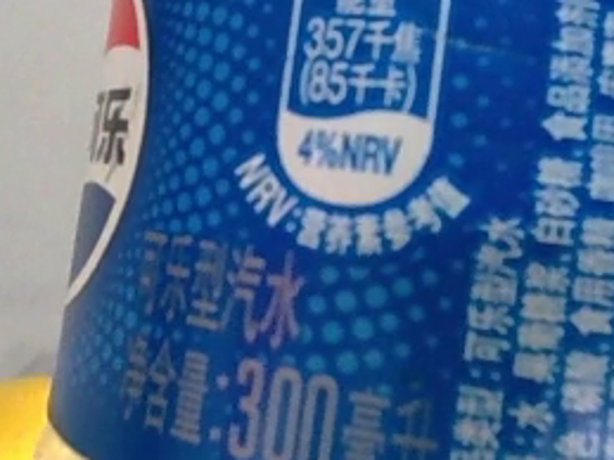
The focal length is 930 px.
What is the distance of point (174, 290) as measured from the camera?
0.06 meters

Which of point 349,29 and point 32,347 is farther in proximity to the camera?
point 32,347

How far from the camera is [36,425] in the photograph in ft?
0.27

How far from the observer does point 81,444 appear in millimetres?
67

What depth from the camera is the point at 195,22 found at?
0.06 meters

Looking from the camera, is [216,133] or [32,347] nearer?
[216,133]

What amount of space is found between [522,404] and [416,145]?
0.052ft

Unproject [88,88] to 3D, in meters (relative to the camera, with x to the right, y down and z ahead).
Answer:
(-0.059, -0.039, 0.253)

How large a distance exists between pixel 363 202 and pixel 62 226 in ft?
0.63

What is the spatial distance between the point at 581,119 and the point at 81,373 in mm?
39

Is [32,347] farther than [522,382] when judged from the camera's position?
Yes

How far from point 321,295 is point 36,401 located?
4.1 cm

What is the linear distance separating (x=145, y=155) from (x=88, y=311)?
1.3 centimetres

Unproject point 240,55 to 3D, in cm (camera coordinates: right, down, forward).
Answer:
(-0.4, -1.1, 5.9)

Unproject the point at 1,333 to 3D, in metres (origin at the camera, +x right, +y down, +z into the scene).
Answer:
(-0.071, 0.023, 0.220)

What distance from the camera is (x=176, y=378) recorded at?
6.1cm

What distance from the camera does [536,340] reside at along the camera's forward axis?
5.4 cm

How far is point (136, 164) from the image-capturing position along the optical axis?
6.6 cm

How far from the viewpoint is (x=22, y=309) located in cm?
22.4

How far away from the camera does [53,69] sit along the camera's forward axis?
0.25 meters
